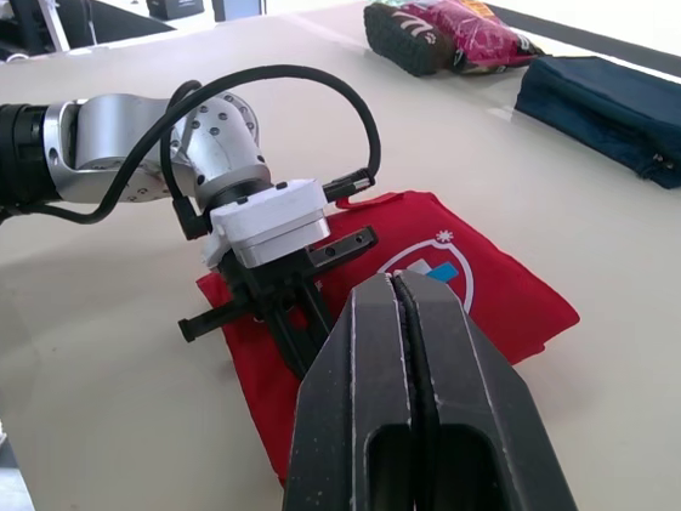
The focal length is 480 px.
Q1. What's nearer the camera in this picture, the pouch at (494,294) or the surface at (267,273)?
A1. the surface at (267,273)

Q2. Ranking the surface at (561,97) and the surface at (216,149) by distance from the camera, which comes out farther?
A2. the surface at (561,97)

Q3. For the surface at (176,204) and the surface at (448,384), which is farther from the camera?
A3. the surface at (176,204)

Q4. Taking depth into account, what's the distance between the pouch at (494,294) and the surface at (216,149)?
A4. about 18.7 centimetres

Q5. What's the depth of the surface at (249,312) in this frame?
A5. about 26.6 centimetres

